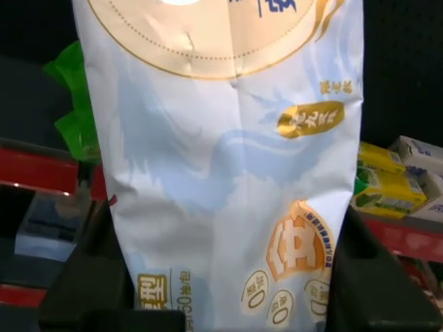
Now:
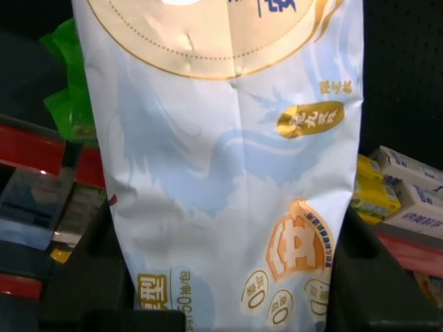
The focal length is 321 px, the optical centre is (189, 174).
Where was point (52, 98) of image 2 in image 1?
[62, 121]
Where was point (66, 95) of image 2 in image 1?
[73, 117]
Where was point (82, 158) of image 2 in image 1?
[95, 177]
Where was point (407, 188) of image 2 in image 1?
[432, 179]
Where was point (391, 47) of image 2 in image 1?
[404, 31]
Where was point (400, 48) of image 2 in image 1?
[414, 31]
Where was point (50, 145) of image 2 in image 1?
[63, 166]
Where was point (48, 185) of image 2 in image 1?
[70, 200]
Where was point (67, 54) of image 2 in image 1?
[70, 80]
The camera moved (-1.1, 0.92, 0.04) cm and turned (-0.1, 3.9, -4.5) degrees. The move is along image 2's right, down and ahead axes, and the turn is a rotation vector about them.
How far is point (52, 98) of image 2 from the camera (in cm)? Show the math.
Match in image 1: (62, 121)
Lens distortion: small
Without the rotation = (62, 121) rotated by (0.1, -3.9, 4.5) degrees = (41, 108)
Parallax in x = 41 − 52 = -11 px
Pixels from centre = 41 − 189 = -148 px
Depth = (focal length × move right − pixels from centre × move ahead) ÷ parallax = (321 × (-1.1) − (-148) × 0.04) ÷ (-11) = (-353.1 − (-5.92)) ÷ (-11) = -347.18 ÷ (-11) = 31.6 cm
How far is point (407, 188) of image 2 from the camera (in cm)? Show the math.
Match in image 1: (432, 179)
Lens distortion: small
Without the rotation = (432, 179) rotated by (0.1, -3.9, 4.5) degrees = (398, 196)
Parallax in x = 398 − 407 = -9 px, too small to triangulate
Depth ≈ 42.2 cm
